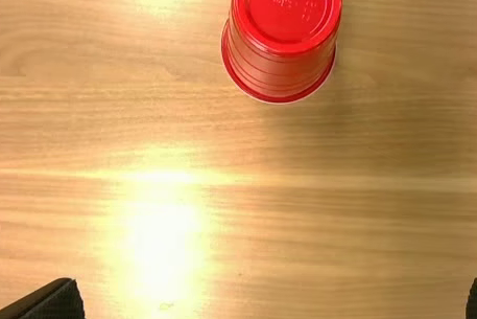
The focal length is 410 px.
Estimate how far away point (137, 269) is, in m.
0.348
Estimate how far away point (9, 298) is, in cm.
34.5
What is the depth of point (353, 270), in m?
0.355
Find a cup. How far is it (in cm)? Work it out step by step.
Location: (281, 28)
Edge pixels: (229, 16), (337, 32)
Apparent span = √((337 − 229)² + (32 − 16)²) = 109 px
Actual span ≈ 6.4 cm
Distance from the camera = focal length × actual span ÷ apparent span = 410 × 6.4 ÷ 109 = 24.1 cm
